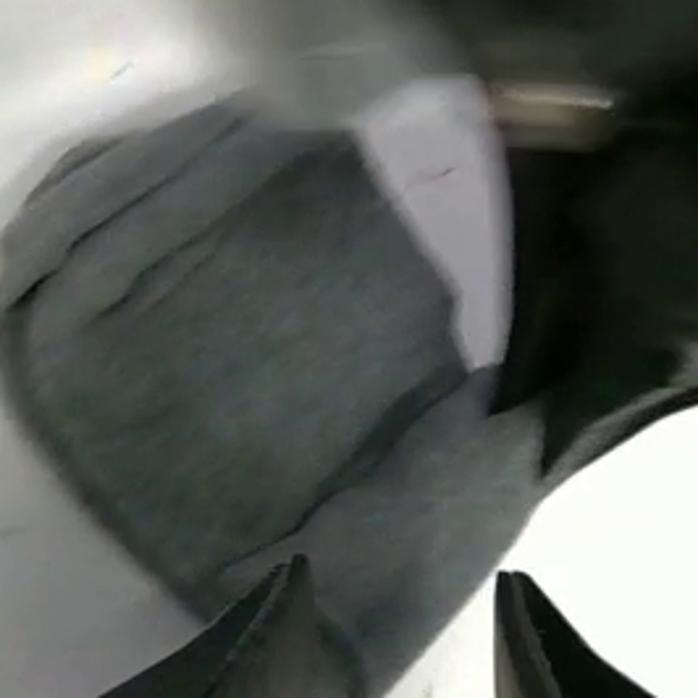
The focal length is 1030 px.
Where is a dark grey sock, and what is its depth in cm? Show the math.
Location: (226, 358)
Edges: (60, 162), (479, 582)
Size in pixels = √((479 - 60)² + (582 - 162)²) = 593 px
Physical size ≈ 11.5 cm
Distance from the camera = focal length · physical size / size in pixels = 1030 · 11.5 / 593 = 20.0 cm
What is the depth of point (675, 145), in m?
0.114
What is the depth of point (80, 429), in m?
0.186
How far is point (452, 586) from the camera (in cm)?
21.3
